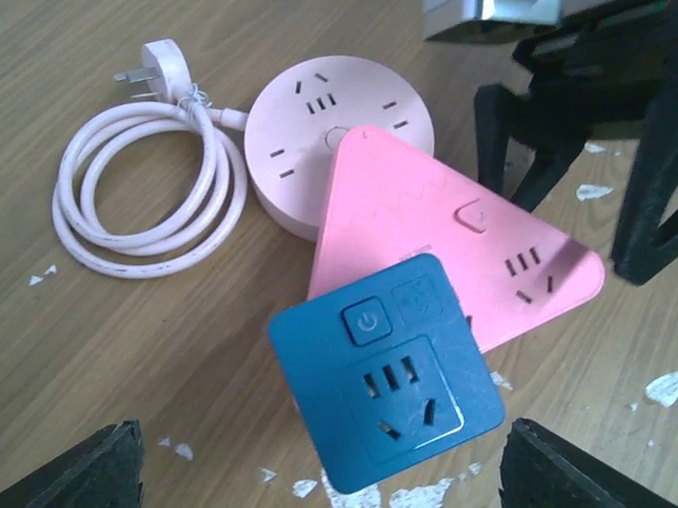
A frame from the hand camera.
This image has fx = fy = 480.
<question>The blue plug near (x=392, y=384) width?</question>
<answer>0.058 m.</answer>
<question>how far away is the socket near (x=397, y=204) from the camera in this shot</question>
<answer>0.211 m.</answer>
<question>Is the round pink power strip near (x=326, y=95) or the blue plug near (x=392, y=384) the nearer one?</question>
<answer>The blue plug.</answer>
